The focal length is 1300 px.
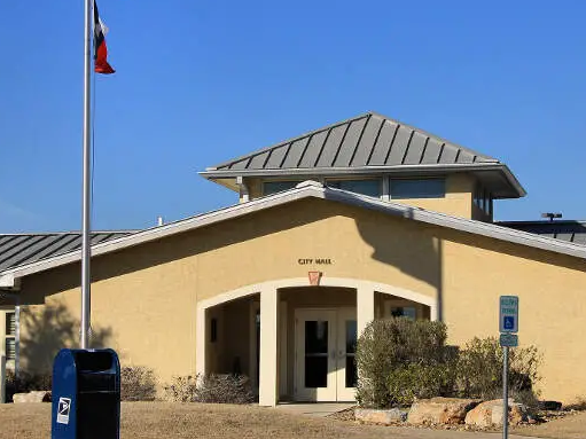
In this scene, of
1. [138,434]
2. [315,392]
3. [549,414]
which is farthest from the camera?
[315,392]

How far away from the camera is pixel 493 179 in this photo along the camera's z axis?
3240cm

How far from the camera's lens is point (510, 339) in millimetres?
19380

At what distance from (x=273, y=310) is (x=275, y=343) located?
28.9 inches

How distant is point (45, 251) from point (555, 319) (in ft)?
45.7

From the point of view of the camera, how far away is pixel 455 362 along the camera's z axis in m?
26.3

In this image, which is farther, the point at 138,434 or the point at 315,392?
the point at 315,392

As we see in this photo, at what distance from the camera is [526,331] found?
89.8 ft

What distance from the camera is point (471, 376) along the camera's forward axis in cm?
2607

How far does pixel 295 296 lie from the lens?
3027 centimetres

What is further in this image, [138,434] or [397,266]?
[397,266]

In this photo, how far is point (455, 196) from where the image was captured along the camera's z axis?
102 feet

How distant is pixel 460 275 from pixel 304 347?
15.0 ft

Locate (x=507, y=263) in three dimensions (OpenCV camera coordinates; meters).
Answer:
(4.53, 0.92, 27.46)

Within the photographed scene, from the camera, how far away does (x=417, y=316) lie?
96.6 feet

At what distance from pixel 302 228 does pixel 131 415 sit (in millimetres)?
8998

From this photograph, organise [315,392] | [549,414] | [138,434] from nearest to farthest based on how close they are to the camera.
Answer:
[138,434] → [549,414] → [315,392]

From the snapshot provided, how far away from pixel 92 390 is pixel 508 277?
1329 cm

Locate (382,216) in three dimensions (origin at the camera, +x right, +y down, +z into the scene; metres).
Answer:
(1.93, -0.07, 28.06)

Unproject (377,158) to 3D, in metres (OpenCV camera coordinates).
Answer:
(2.08, -1.49, 31.84)

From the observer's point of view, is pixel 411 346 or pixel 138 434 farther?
pixel 411 346

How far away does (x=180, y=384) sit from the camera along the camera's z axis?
92.9 feet

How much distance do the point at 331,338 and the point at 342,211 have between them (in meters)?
3.50
